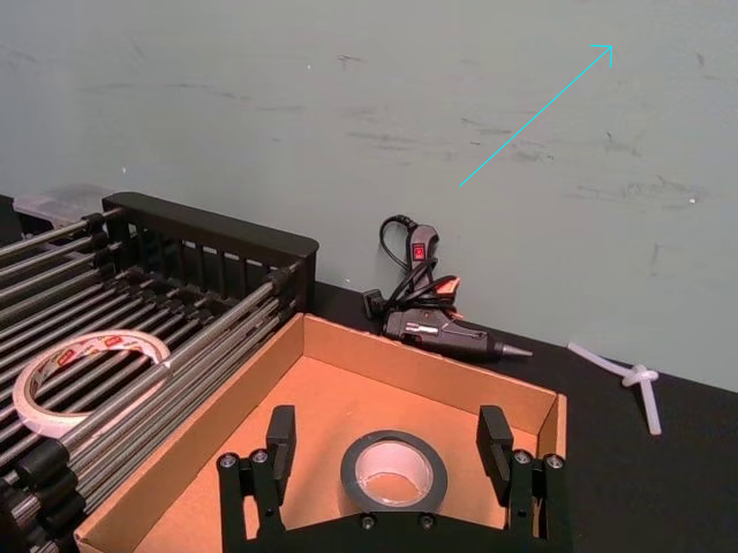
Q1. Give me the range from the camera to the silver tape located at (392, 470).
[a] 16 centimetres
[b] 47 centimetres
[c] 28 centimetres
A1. [c] 28 centimetres

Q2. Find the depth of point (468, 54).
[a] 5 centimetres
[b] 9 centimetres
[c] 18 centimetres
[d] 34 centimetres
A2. [d] 34 centimetres

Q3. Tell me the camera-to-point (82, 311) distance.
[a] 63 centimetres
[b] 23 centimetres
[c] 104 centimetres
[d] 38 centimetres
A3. [d] 38 centimetres

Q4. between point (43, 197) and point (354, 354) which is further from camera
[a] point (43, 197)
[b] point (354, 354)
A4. [a] point (43, 197)

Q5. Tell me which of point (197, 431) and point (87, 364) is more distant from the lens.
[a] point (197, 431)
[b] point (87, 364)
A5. [b] point (87, 364)

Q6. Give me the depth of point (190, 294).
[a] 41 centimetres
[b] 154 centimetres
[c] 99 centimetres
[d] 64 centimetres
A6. [a] 41 centimetres

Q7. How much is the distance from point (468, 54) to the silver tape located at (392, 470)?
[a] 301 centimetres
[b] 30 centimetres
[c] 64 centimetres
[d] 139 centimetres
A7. [b] 30 centimetres

